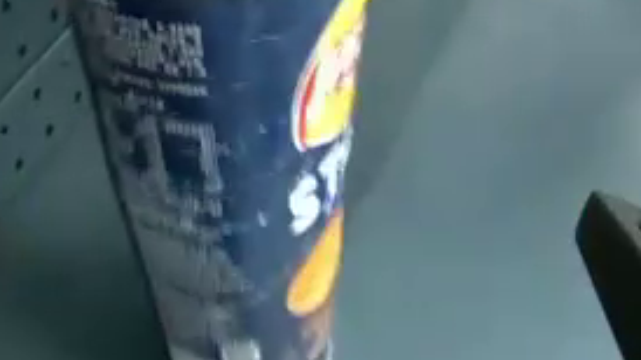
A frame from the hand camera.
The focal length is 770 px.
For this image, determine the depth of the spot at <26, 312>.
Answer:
32.2 centimetres
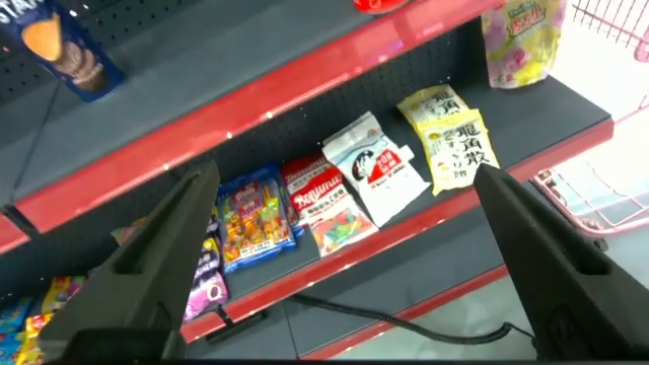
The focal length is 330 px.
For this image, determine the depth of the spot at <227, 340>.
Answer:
105.5 centimetres
